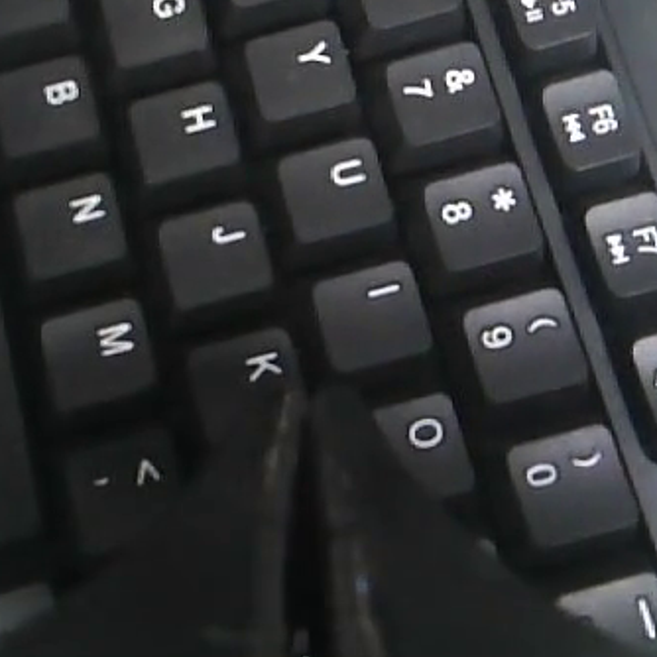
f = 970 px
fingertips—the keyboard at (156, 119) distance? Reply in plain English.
The distance from the fingertips to the keyboard at (156, 119) is 6.1 cm.
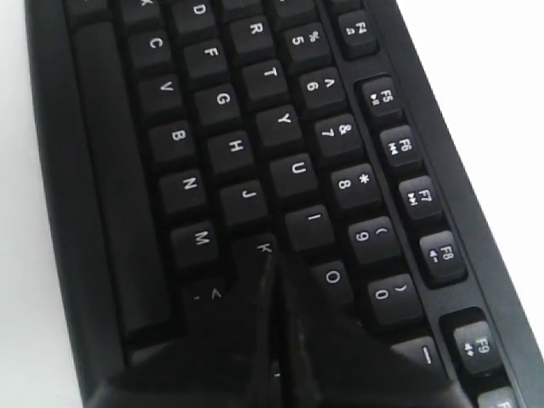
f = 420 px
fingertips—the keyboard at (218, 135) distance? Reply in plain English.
The distance from the fingertips to the keyboard at (218, 135) is 6.4 cm.
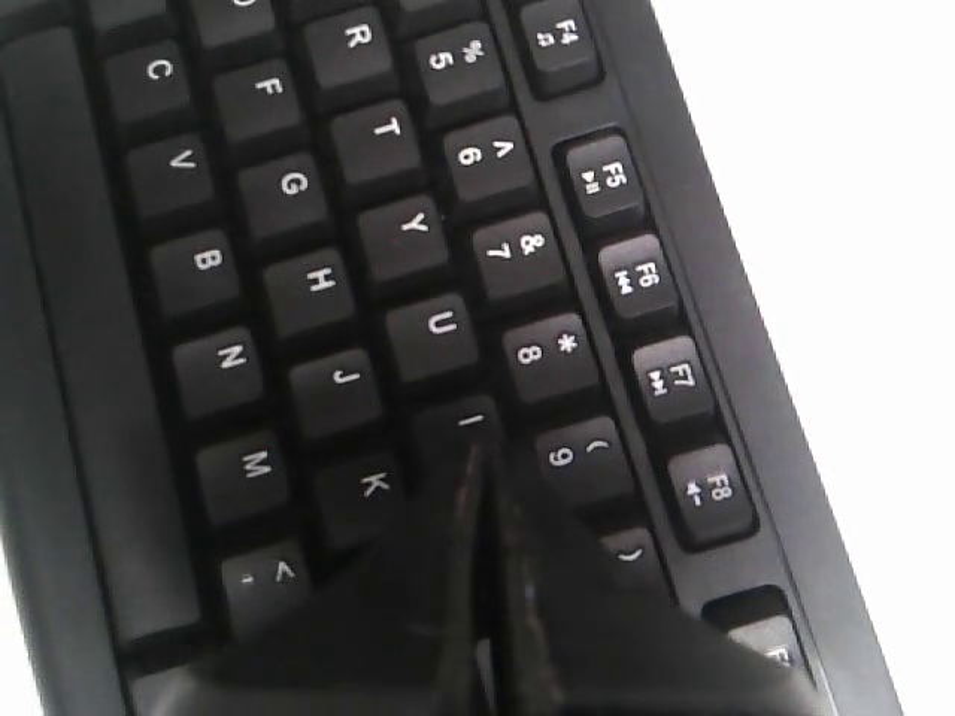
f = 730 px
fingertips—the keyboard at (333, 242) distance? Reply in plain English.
The distance from the fingertips to the keyboard at (333, 242) is 5.9 cm.
